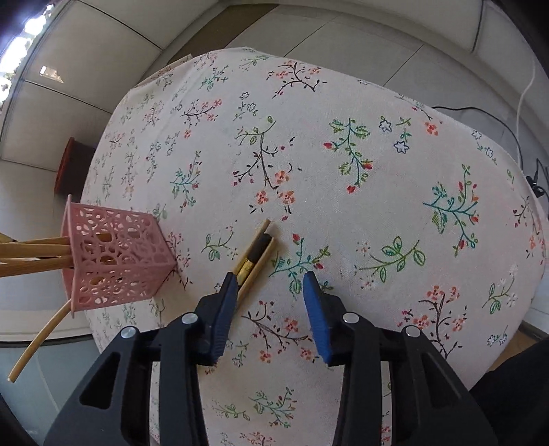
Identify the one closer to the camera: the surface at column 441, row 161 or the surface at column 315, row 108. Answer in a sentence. Of the surface at column 441, row 161 and the surface at column 315, row 108, the lower depth value goes to the surface at column 441, row 161.
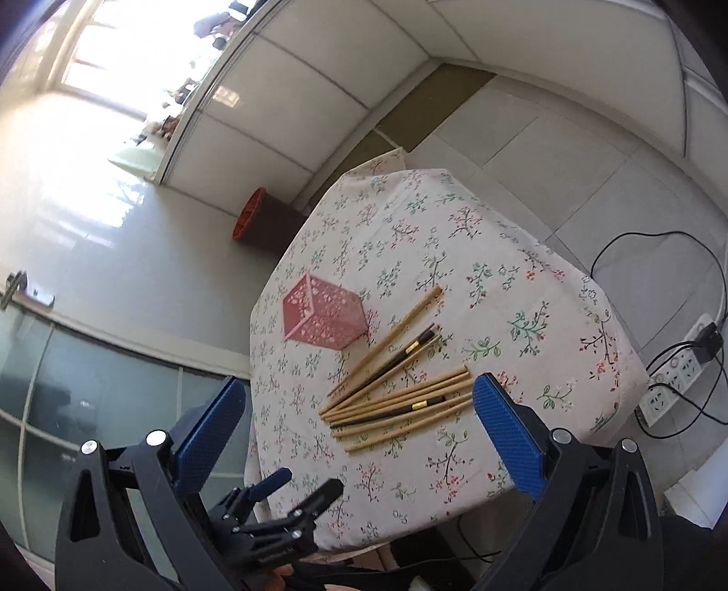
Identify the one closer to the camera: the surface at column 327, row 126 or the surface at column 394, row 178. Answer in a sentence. Of the surface at column 327, row 126 and the surface at column 394, row 178, the lower depth value goes to the surface at column 394, row 178.
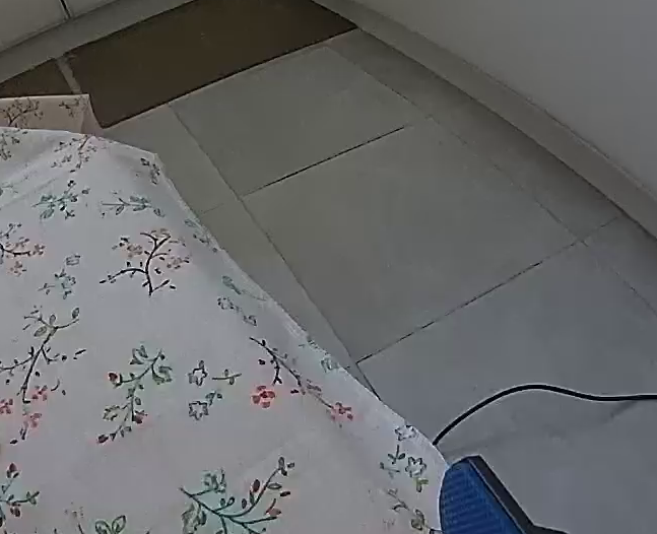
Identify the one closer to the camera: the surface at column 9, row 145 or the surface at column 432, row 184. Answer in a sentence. Of the surface at column 9, row 145 and the surface at column 432, row 184, the lower depth value goes to the surface at column 9, row 145.
